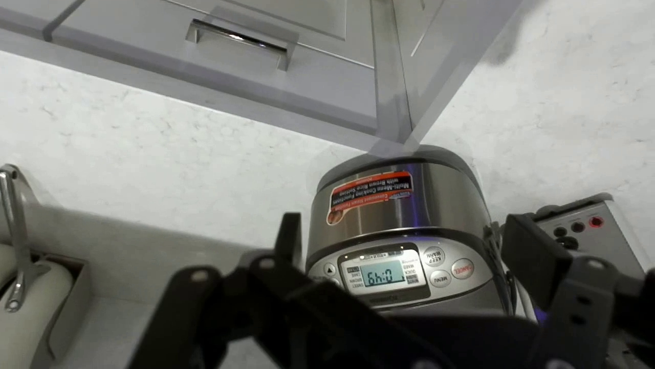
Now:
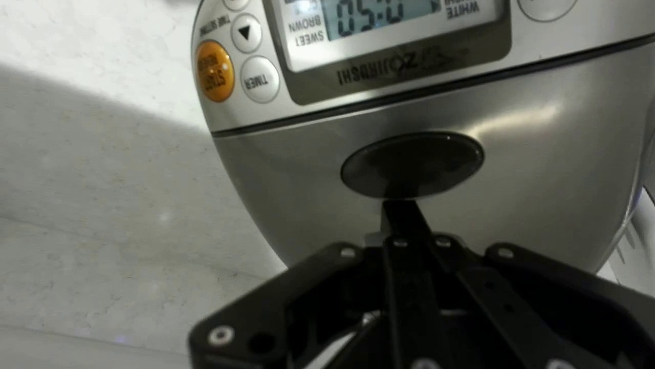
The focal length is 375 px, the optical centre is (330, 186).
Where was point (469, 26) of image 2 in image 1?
[415, 286]
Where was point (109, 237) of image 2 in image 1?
hidden
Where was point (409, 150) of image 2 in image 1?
hidden
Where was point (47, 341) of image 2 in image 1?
out of view
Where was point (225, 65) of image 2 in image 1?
hidden
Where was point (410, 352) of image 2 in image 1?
on the gripper
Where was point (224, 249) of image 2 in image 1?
hidden
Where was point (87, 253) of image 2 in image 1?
hidden
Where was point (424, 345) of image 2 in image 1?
on the gripper
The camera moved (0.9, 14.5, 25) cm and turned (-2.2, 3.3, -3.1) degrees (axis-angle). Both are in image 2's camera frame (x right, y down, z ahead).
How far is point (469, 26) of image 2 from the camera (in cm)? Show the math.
Match in image 1: (415, 286)
Lens distortion: small
Corrected for the turn = (415, 286) rotated by (2.2, -3.3, 3.1) degrees = (387, 274)
Shift in y = 274 - 26 = 248 px
Pixels from centre = 274 - 186 = 88 px
Depth = (focal length · move down - pixels from centre · move ahead) / shift = (375 · 14.5 - 88 · 25) / 248 = (5437.5 - 2200) / 248 = 3237.5 / 248 = 13.1 cm
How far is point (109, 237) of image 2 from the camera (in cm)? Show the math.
Match in image 1: hidden, so can't triangulate
Estimated depth ≈ 61.8 cm
